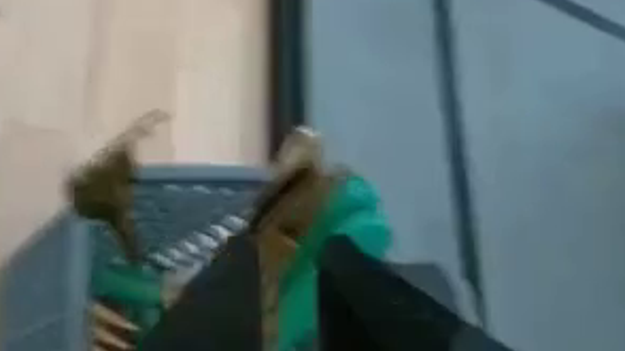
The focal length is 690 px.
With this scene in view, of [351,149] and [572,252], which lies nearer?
[351,149]

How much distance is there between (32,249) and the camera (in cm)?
26.1

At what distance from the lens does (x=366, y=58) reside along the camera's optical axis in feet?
5.855

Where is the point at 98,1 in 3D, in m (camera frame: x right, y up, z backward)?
(-0.126, 0.103, -0.388)

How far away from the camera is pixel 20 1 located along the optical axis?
357 mm

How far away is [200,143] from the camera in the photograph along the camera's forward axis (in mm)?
404

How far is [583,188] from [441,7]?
0.694m

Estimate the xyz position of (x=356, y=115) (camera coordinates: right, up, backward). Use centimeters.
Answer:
(9.9, 14.6, -170.0)

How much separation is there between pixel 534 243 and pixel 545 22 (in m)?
0.791

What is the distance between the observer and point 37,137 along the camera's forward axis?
13.47 inches

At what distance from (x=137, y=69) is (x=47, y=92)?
58 millimetres

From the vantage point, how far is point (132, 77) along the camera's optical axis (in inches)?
15.28

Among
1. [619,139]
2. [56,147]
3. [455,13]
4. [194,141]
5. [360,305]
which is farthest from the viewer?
[619,139]

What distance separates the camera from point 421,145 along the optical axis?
1.811m

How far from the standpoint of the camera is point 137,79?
390 millimetres

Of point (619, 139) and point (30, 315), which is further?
point (619, 139)

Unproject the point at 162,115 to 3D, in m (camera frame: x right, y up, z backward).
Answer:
(-0.087, 0.034, -0.387)

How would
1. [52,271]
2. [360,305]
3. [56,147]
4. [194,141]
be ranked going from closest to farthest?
[360,305], [52,271], [56,147], [194,141]

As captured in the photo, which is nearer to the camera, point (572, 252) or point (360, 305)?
point (360, 305)

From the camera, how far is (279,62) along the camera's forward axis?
445 millimetres

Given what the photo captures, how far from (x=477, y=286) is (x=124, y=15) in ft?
4.993

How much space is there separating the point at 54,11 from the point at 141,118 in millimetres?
78

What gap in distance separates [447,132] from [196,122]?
5.050 ft
